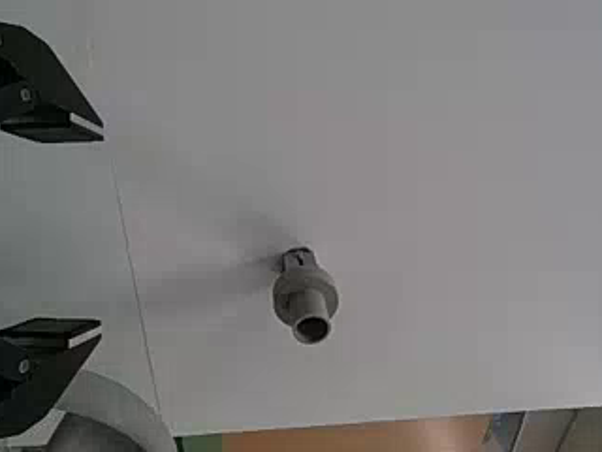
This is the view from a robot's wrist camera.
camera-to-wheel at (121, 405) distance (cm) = 30.6
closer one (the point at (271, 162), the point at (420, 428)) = point at (271, 162)
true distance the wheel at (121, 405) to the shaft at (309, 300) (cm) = 18.2
